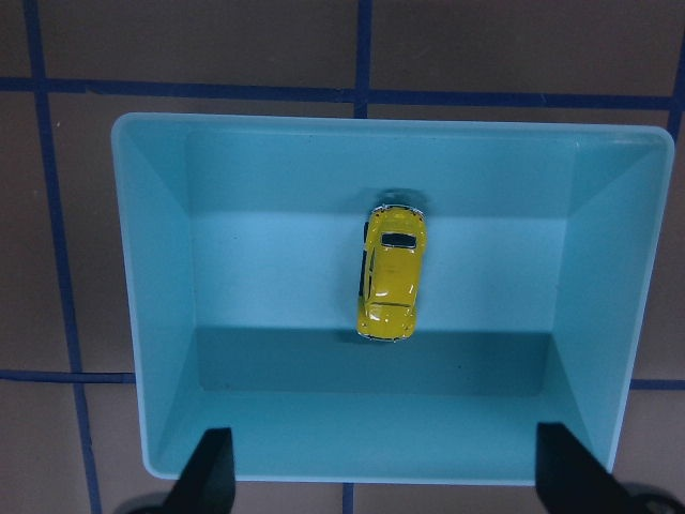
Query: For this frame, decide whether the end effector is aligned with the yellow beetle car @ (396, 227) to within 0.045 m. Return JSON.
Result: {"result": false}
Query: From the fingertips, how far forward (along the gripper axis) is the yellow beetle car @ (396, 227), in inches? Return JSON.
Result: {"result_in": 8.5}
